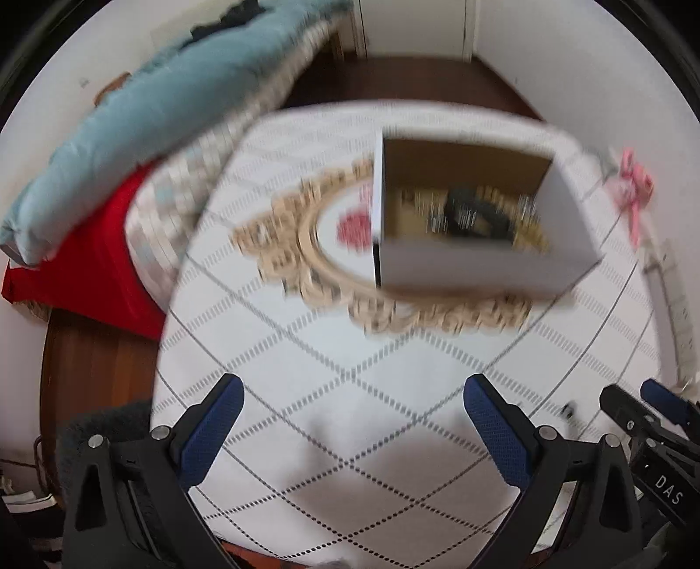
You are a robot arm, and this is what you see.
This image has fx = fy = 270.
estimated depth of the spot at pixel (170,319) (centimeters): 23.0
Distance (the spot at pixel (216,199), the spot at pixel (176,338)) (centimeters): 17.4
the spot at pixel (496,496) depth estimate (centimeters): 14.1
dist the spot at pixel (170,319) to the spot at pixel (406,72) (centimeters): 186.0
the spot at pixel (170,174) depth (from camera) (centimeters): 29.0
